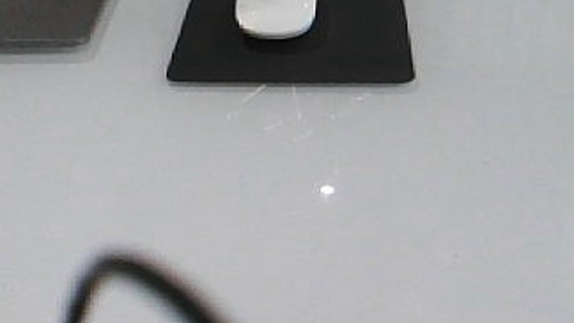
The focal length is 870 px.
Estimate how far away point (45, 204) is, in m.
0.47
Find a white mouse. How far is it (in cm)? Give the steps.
Location: (275, 4)
Edge pixels: (236, 2), (314, 2)
Span in pixels = 314 − 236 = 78 px
Physical span ≈ 5.6 cm
Distance from the camera = focal length × physical span ÷ span in pixels = 870 × 5.6 ÷ 78 = 62.5 cm
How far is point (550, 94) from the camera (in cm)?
54.2
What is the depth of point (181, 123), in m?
0.54
